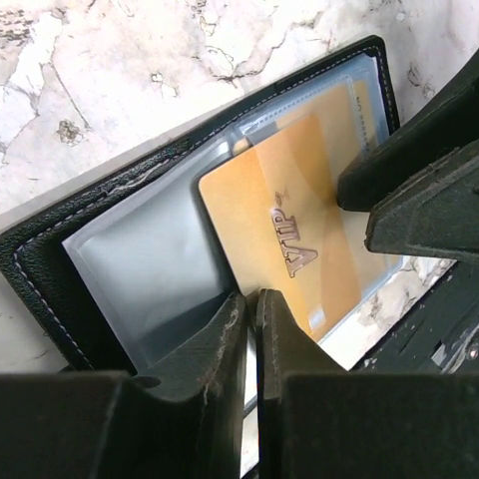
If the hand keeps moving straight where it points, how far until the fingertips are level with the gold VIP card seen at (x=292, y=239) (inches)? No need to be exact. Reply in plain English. The along-axis distance from the fingertips to the gold VIP card seen at (x=292, y=239) works out to 1 inch.
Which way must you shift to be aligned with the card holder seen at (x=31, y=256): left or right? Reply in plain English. The side of the gripper that the card holder seen at (x=31, y=256) is on is the left.
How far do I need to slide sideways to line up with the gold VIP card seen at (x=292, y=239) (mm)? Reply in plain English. The left-right offset of the gold VIP card seen at (x=292, y=239) with respect to the end effector is 13 millimeters to the right.
